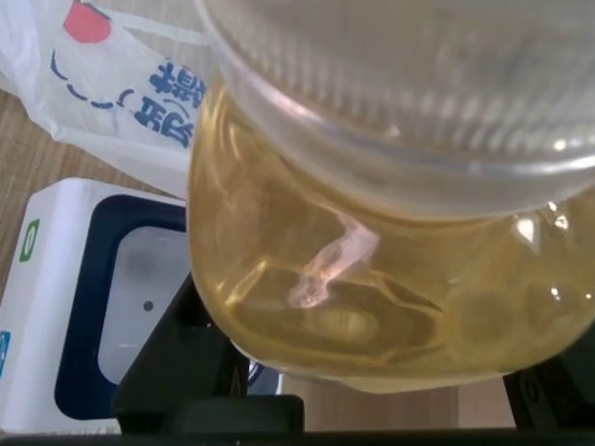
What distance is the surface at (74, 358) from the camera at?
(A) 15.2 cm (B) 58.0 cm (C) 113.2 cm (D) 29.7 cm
(A) 15.2 cm
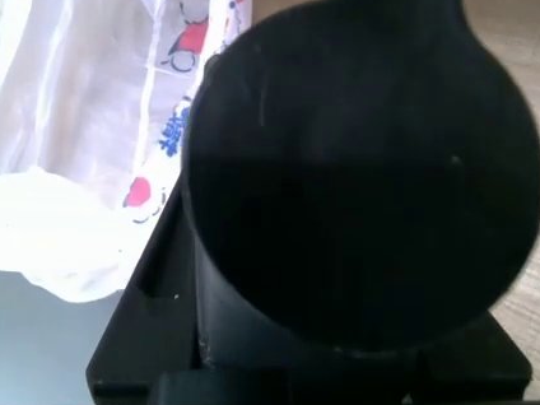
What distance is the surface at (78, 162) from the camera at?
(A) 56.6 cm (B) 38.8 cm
(B) 38.8 cm
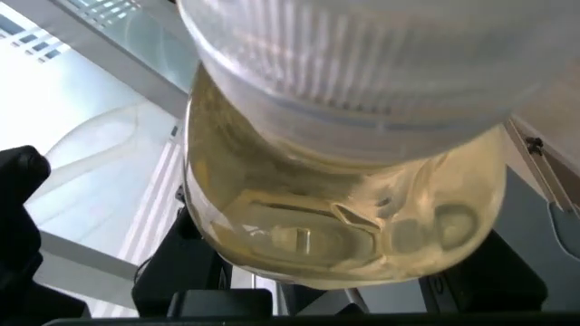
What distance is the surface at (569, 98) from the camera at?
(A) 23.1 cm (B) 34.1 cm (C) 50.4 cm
(C) 50.4 cm
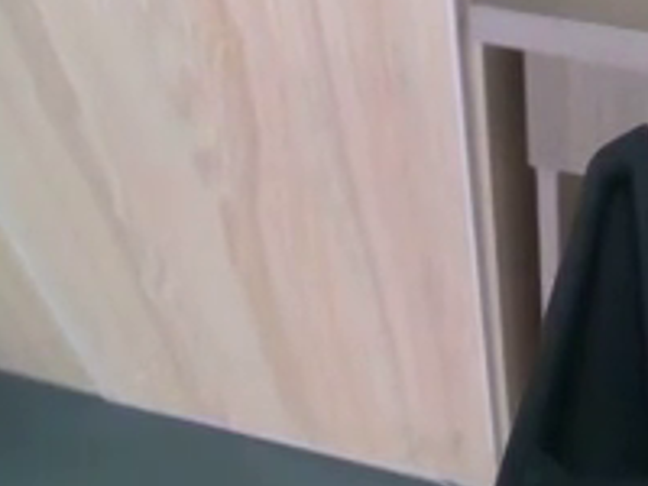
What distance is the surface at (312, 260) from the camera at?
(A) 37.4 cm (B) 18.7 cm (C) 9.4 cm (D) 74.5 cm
(D) 74.5 cm
